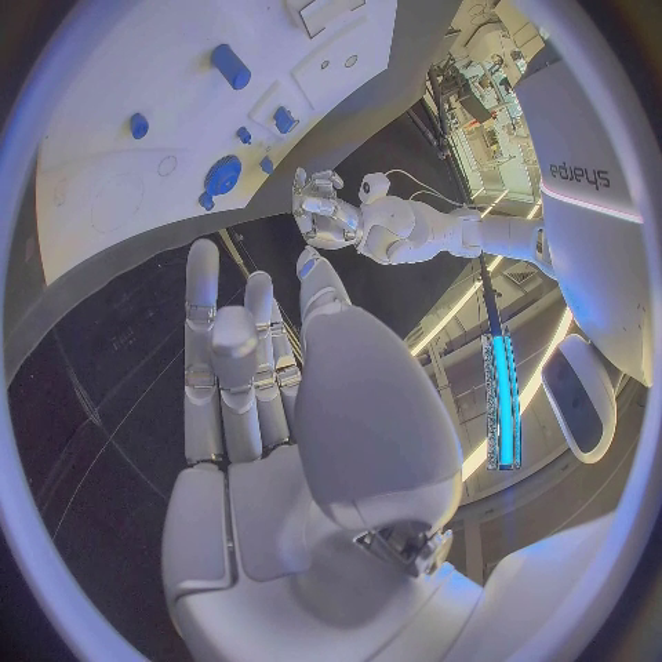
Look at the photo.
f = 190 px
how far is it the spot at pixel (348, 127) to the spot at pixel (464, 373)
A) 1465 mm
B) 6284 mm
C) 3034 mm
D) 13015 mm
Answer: C
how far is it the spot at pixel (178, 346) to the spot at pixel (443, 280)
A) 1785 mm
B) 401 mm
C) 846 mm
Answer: A
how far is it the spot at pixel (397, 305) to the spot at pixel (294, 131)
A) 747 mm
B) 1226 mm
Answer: B
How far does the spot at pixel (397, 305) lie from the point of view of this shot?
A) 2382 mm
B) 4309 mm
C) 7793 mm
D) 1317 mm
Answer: D
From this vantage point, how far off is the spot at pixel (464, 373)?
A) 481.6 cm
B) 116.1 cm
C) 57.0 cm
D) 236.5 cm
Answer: D
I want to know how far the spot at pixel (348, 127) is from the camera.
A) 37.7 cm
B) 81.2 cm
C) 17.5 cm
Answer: A
